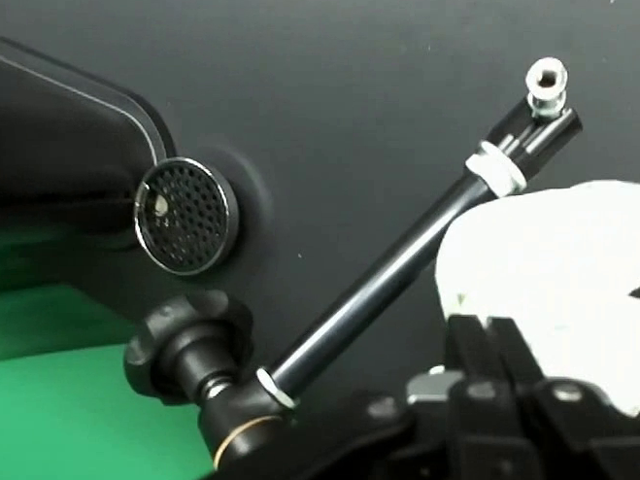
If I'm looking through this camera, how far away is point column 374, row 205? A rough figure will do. roughly 21 inches
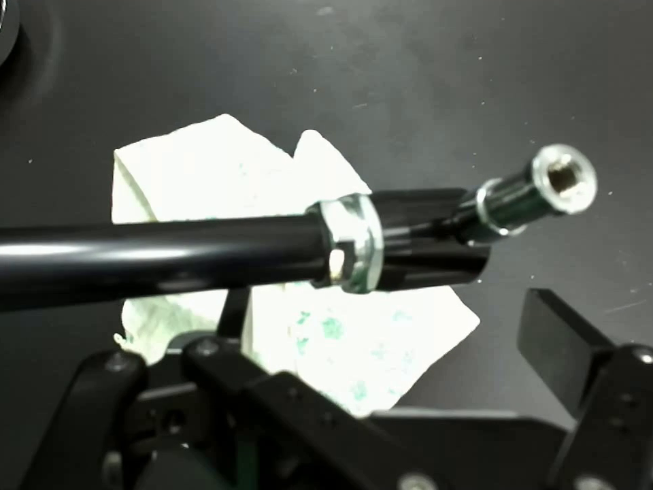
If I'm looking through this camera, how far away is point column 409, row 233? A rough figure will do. roughly 5 inches
